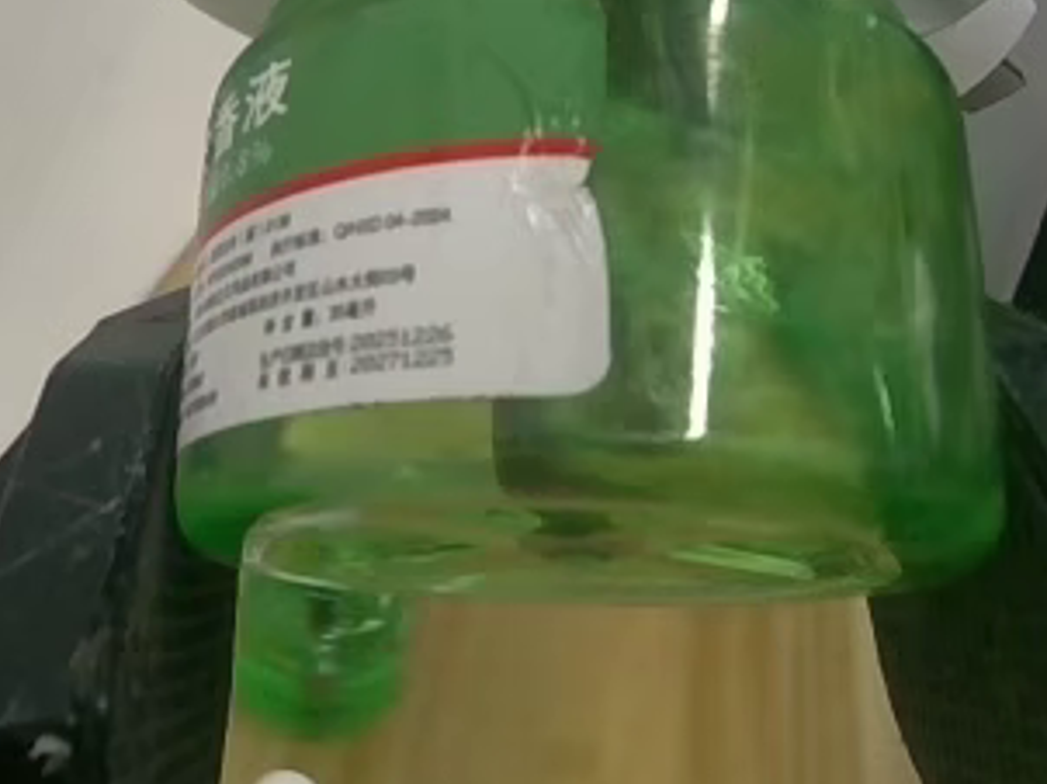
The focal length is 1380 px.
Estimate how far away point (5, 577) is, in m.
0.063
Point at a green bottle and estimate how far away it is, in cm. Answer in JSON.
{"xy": [587, 303], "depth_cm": 6.0}
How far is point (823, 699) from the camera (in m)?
0.360
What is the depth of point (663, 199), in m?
0.062
